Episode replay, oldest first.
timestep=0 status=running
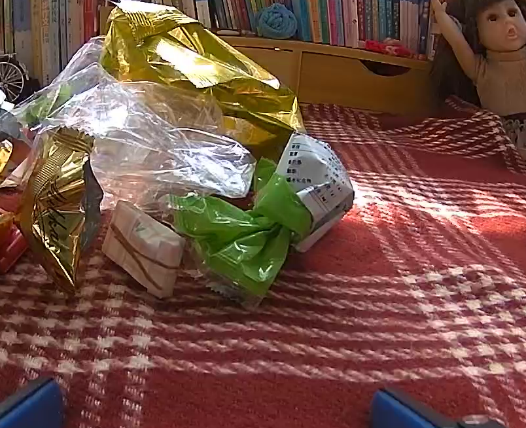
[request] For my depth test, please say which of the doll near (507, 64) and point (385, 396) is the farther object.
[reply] the doll near (507, 64)
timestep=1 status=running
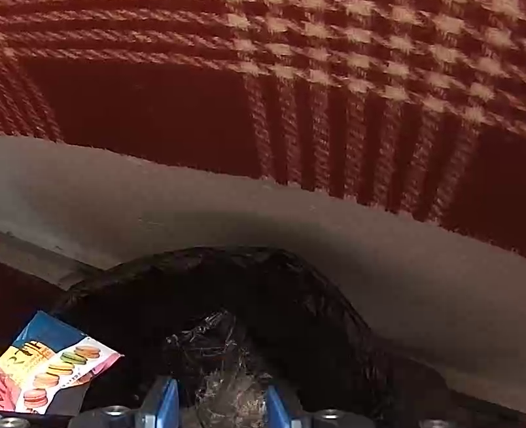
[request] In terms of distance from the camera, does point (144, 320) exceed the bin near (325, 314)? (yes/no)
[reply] yes
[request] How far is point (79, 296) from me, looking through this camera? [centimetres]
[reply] 35.7 centimeters
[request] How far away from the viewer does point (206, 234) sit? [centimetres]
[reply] 43.6 centimeters
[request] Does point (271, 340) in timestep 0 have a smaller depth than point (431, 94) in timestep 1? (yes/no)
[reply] no
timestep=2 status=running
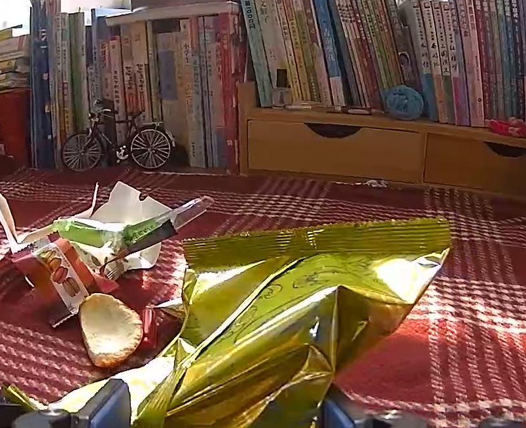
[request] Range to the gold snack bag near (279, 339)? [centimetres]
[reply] 13.1 centimeters
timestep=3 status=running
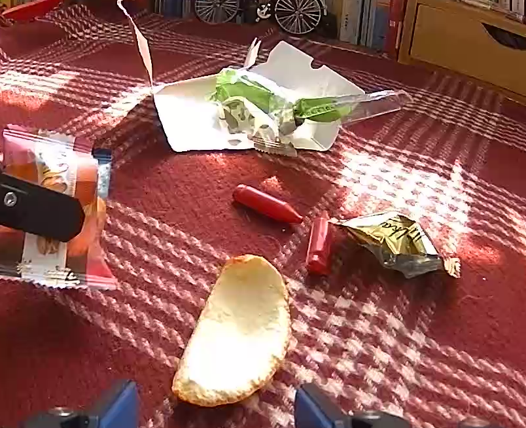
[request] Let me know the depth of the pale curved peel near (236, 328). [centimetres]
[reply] 18.7 centimeters
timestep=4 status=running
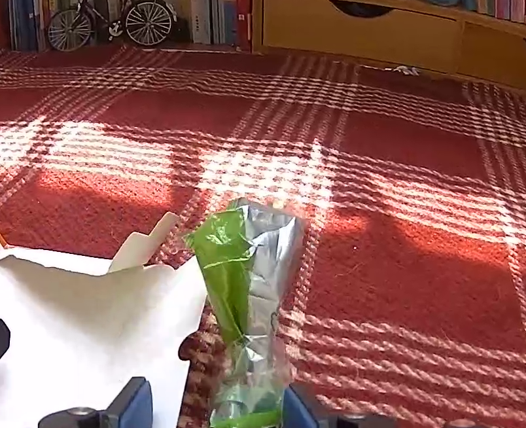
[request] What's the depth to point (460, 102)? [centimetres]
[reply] 47.0 centimeters
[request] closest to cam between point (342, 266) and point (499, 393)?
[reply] point (499, 393)
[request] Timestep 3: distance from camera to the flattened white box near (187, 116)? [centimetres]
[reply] 35.3 centimeters
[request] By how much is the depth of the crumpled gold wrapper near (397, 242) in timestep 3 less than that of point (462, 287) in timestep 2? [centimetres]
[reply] 14.0 centimeters
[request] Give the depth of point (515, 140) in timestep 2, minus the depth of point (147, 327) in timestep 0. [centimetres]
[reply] 41.1 centimeters
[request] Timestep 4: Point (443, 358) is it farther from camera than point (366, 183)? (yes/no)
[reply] no
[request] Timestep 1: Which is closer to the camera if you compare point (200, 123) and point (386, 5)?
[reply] point (386, 5)
